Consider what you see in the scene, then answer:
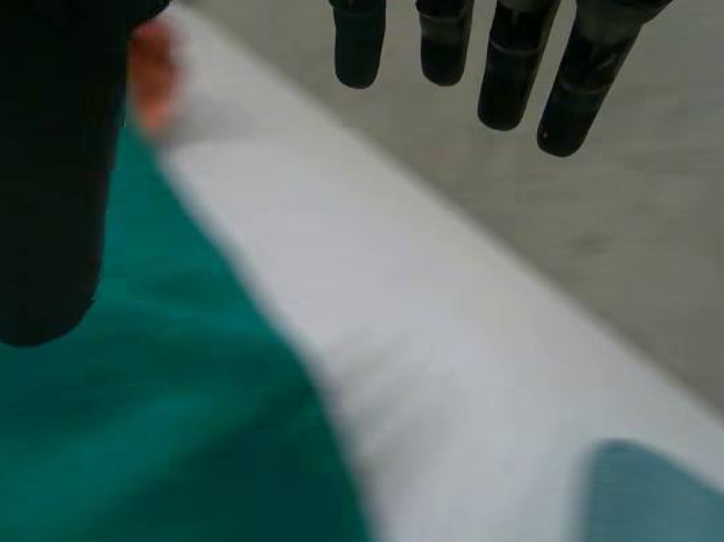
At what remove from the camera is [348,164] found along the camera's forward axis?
2.203 ft

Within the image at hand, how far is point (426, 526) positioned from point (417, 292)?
236mm

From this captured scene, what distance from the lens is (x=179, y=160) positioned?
48.0 cm

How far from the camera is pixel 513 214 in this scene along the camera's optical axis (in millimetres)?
689

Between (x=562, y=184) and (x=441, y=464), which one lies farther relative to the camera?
(x=562, y=184)

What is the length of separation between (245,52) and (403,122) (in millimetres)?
306

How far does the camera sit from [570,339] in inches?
22.58

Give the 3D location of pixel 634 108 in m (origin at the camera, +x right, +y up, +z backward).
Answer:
(0.296, 0.177, -0.591)

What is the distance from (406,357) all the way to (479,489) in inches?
4.31

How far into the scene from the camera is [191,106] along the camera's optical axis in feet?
1.919

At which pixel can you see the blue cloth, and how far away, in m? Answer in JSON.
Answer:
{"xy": [667, 523], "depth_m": 0.312}

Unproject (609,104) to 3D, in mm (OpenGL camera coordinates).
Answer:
(274, 185, -602)

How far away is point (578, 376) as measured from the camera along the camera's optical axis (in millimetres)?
513

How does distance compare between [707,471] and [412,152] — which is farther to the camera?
[412,152]

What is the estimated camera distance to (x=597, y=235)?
25.17 inches

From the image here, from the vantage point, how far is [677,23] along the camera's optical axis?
0.555m

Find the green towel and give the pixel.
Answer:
[112, 468]

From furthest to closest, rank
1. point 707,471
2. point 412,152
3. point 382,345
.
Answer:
point 412,152, point 707,471, point 382,345

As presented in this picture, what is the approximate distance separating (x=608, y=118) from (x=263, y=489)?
0.561m
